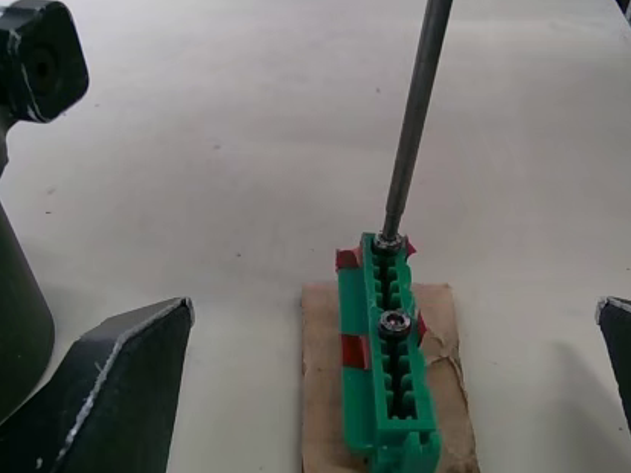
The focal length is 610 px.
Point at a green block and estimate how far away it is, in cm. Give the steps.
Position in the image: (389, 411)
Edges: (341, 377), (424, 362)
Apparent size = √((424 - 341)² + (377 - 362)²) = 84 px
True size ≈ 1.3 cm
Distance = focal length × true size / apparent size = 610 × 1.3 / 84 = 9.4 cm
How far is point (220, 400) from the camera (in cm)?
10.6
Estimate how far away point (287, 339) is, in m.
0.117
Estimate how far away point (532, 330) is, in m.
0.119
